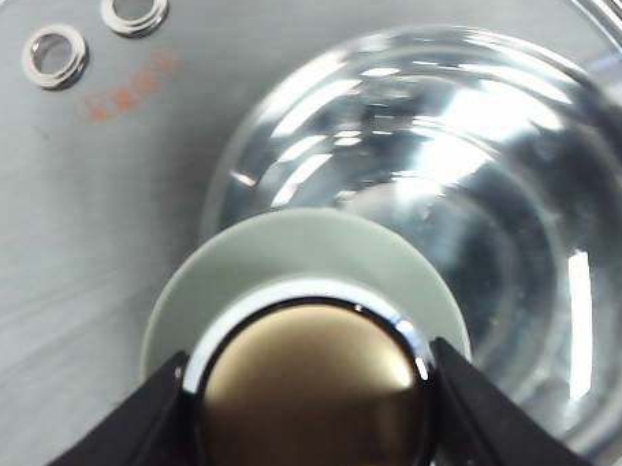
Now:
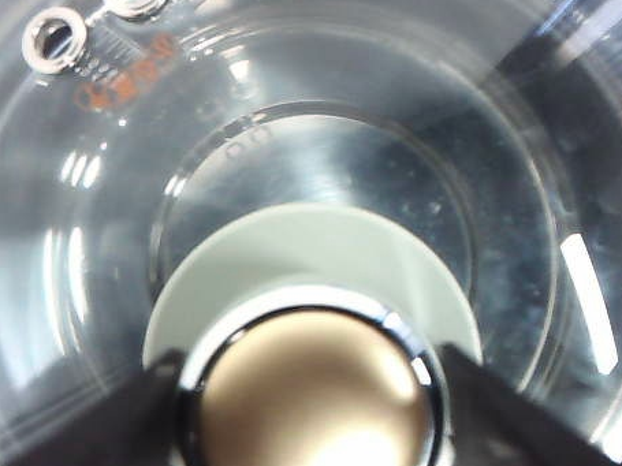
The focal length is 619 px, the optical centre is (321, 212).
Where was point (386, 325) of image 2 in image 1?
moved
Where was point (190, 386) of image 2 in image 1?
moved
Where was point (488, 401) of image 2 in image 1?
on the gripper
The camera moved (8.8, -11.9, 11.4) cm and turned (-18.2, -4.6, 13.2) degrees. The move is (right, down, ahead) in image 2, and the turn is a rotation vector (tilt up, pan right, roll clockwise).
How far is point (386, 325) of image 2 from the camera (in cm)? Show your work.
Match in image 1: it moved, so can't triangulate
Depth: about 10.4 cm
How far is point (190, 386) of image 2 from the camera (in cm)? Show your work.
Match in image 1: it moved, so can't triangulate
Depth: about 10.5 cm
